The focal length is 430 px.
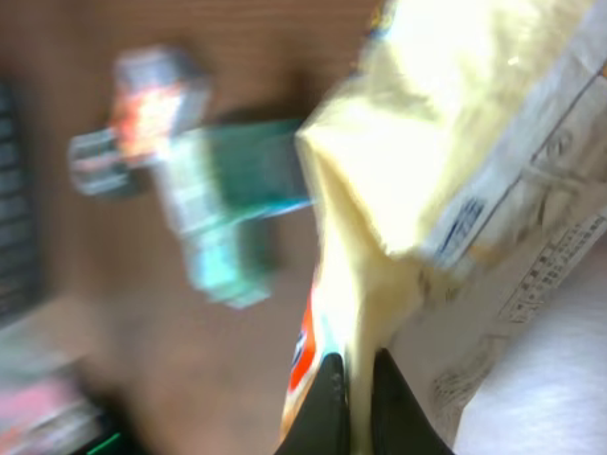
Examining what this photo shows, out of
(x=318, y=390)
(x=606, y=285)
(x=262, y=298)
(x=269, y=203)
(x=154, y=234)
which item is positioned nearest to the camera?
(x=318, y=390)

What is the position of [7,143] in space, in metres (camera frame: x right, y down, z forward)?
(-0.380, -0.108, 0.589)

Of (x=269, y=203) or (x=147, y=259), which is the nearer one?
(x=269, y=203)

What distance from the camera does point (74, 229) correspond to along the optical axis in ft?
1.975

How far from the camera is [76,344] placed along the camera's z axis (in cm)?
72.3

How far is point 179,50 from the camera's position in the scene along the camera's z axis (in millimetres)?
336

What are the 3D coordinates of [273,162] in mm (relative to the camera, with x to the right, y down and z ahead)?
(-16, -37, 243)

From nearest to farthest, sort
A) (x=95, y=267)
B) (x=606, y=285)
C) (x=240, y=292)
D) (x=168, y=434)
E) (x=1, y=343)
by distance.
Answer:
(x=606, y=285) → (x=240, y=292) → (x=168, y=434) → (x=95, y=267) → (x=1, y=343)

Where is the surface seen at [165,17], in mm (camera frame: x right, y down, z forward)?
(-105, -161, 340)

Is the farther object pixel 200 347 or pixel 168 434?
pixel 168 434

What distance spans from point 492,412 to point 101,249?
485mm

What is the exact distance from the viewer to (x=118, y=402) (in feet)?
2.104

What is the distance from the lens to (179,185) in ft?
0.750

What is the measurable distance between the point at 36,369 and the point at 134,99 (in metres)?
0.985

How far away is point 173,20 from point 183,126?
0.268ft

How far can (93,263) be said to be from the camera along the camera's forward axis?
0.582m

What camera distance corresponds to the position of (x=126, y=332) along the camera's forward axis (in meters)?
0.553

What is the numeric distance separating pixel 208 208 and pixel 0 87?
0.538 metres

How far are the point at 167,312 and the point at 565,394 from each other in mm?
376

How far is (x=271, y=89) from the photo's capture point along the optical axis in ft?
0.895

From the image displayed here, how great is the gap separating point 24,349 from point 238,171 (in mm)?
1051

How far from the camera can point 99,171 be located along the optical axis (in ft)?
1.380

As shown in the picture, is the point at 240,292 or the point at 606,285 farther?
the point at 240,292
